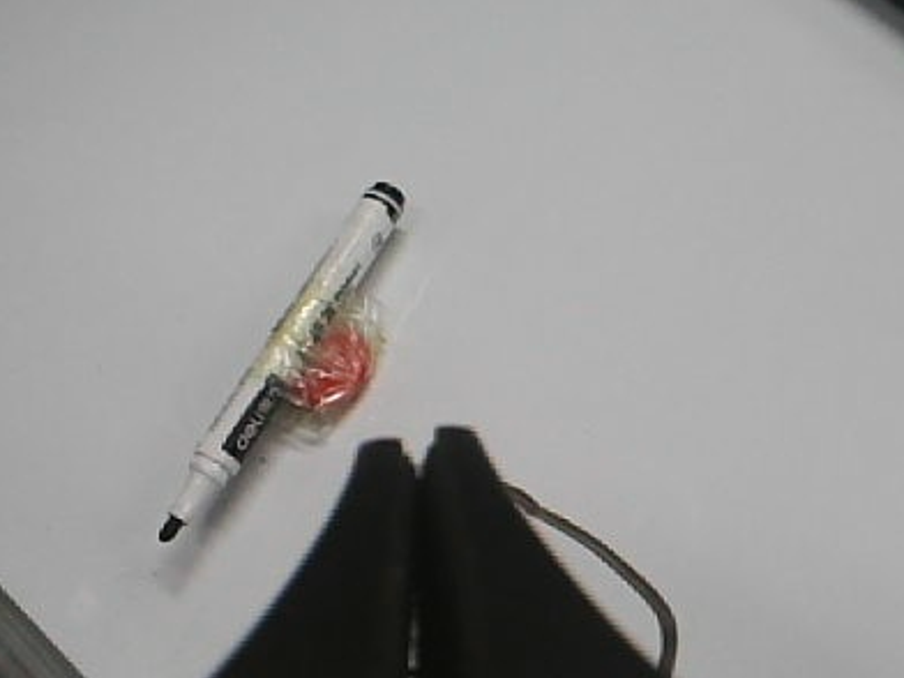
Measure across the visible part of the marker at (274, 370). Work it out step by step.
Actual span ~ 13.8 cm
Edge pixels: (164, 541), (393, 187)
Span in the image = sqrt((393 - 164)**2 + (541 - 187)**2) = 422 px
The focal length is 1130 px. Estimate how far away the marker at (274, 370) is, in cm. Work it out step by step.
Distance from the camera = focal length * actual span / span in the image = 1130 * 13.8 / 422 = 37.0 cm
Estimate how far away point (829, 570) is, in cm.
28.6
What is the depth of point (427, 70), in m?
0.46
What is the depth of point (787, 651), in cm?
27.8
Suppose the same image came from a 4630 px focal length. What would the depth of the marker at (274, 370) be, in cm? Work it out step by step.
Distance from the camera = focal length * actual span / span in the image = 4630 * 13.8 / 422 = 151.4 cm
